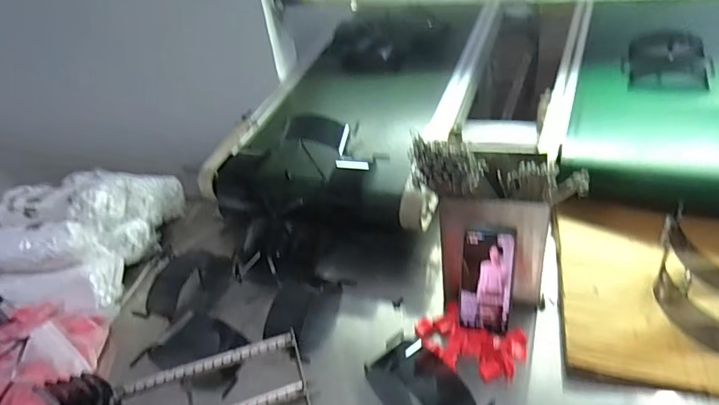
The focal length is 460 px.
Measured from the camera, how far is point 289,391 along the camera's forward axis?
572 millimetres

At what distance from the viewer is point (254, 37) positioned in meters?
1.61

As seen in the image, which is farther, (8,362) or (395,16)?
(395,16)

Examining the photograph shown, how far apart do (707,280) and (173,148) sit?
1.55 meters

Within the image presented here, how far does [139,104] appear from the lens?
5.529ft

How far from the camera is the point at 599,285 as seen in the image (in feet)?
2.31

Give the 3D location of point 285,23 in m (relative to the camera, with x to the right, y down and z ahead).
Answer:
(-0.187, -0.455, 1.194)

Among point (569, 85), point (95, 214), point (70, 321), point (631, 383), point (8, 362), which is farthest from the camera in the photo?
point (569, 85)

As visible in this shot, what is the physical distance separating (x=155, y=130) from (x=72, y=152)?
10.99 inches

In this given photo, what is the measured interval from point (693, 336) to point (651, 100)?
1.631 ft

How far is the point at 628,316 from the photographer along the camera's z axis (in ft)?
2.15

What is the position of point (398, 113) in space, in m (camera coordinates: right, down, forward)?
(0.091, -0.201, 1.041)

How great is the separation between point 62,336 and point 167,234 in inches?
13.41

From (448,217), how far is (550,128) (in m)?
0.40

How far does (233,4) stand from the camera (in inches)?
62.83

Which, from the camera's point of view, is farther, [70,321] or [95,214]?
[95,214]

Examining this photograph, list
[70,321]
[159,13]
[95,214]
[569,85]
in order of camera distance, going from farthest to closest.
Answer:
[159,13] > [569,85] > [95,214] > [70,321]

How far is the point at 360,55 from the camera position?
1.22m

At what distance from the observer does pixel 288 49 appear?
3.979 feet

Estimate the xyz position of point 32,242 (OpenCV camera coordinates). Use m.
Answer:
(-0.549, 0.068, 0.815)

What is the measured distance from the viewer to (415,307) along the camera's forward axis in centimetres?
89.8

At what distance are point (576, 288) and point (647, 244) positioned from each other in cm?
15.8
